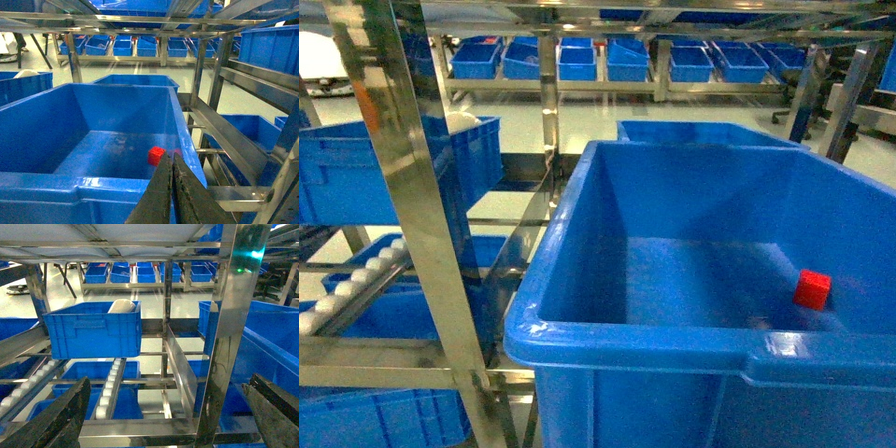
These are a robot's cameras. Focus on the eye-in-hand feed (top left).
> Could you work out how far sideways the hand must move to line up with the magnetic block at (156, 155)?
0.7 centimeters left, roughly.
